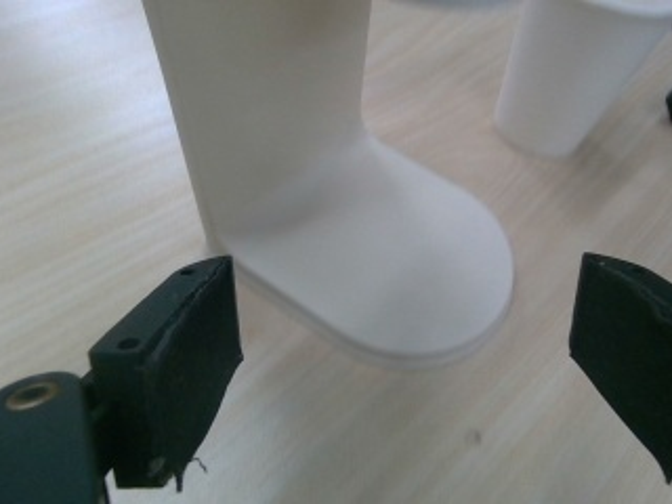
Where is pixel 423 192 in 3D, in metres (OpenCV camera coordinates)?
(0.045, -0.031, 0.233)

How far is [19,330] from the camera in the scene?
0.188m

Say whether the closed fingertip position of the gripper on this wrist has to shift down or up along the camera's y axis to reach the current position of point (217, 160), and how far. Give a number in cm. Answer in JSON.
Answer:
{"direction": "up", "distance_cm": 4.5}

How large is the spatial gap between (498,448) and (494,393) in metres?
0.021

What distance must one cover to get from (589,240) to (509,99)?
0.305ft

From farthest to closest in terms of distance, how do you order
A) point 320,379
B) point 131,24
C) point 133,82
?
1. point 131,24
2. point 133,82
3. point 320,379

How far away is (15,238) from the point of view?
21.3cm

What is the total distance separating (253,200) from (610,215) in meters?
0.190

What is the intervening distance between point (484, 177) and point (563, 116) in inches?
2.13

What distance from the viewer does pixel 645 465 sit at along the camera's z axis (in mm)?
166

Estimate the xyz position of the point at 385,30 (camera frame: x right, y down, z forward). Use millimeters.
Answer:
(37, -165, 337)

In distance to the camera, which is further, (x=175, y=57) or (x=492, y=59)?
(x=492, y=59)

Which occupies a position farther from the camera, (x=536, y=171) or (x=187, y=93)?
(x=536, y=171)

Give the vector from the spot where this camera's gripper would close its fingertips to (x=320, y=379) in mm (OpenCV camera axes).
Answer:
(-22, 43, 68)

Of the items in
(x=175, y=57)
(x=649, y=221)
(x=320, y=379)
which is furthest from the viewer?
(x=649, y=221)

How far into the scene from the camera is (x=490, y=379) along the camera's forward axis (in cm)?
18.3

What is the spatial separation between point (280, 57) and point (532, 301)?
0.499 feet

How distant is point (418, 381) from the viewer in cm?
18.2

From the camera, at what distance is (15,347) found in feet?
0.602

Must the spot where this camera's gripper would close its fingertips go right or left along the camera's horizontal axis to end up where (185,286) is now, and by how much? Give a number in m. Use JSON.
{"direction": "left", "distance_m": 0.043}

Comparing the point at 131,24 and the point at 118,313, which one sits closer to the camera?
the point at 118,313

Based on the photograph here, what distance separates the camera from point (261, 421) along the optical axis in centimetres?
17.1

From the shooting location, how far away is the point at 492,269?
0.206m

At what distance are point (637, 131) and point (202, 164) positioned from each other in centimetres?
27.2

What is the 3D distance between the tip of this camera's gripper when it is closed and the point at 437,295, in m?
0.091

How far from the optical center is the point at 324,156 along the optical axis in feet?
0.768

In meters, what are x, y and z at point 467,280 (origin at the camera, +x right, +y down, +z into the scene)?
(0.059, 0.013, 0.202)
